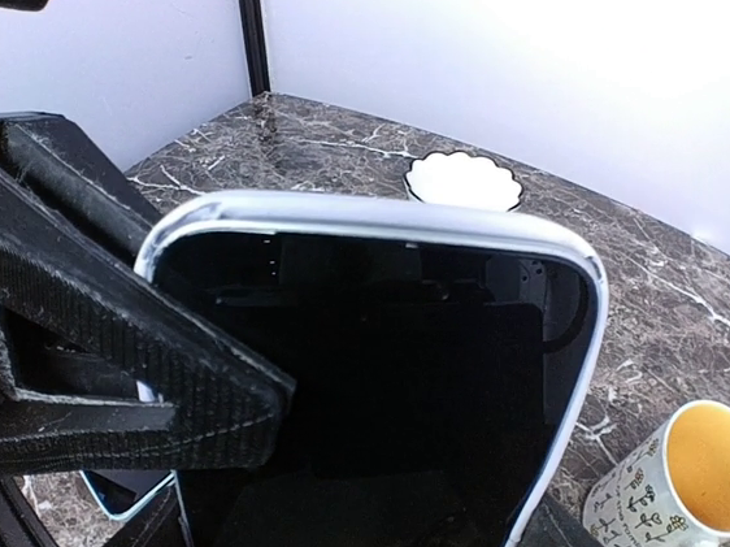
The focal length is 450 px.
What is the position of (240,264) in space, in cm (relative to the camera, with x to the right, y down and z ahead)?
(-1.8, -0.1, 6.3)

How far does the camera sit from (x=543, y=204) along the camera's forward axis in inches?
21.52

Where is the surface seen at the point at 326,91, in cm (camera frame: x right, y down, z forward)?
(-7.0, -34.0, 78.5)

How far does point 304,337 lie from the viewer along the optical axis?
0.065 meters

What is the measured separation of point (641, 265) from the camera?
46.7cm

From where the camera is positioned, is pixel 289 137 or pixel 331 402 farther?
pixel 289 137

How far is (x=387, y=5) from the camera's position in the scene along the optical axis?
0.613m

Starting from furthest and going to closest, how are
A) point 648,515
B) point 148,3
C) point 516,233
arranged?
point 148,3 > point 648,515 > point 516,233

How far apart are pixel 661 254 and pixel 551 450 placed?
54.1 centimetres

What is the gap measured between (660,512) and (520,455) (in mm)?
197

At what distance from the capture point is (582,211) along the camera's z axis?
0.541m

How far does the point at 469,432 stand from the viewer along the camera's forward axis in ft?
0.239

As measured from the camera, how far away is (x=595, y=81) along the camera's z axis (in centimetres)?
51.1

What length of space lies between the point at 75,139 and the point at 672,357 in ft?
1.607

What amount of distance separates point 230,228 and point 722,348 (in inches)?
20.88

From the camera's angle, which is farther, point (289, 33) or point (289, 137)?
point (289, 33)

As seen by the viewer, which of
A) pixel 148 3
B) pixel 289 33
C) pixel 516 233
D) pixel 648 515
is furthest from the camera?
pixel 289 33

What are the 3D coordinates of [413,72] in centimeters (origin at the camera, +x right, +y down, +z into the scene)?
(8.0, -32.3, 66.5)

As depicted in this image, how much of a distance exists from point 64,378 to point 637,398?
42.2 centimetres

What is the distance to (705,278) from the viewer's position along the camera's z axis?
454mm

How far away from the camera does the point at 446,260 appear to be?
0.202 ft

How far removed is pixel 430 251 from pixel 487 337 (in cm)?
1.7

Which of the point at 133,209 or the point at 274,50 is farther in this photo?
the point at 274,50
